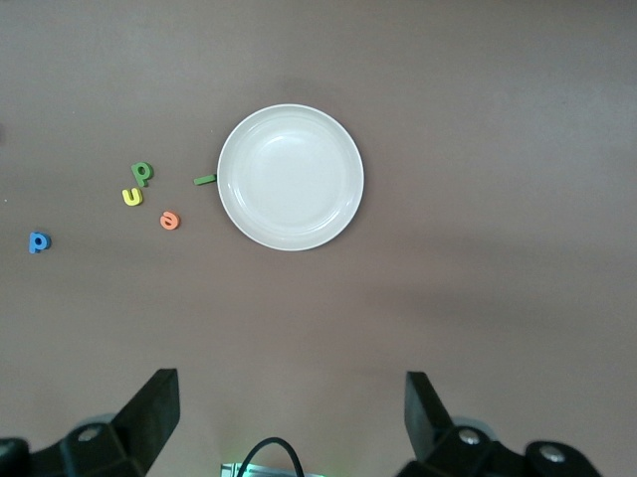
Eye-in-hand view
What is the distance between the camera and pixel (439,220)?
About 549 mm
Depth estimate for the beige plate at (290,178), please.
About 540 mm
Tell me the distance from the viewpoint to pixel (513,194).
About 536 mm
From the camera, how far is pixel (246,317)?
About 603 mm
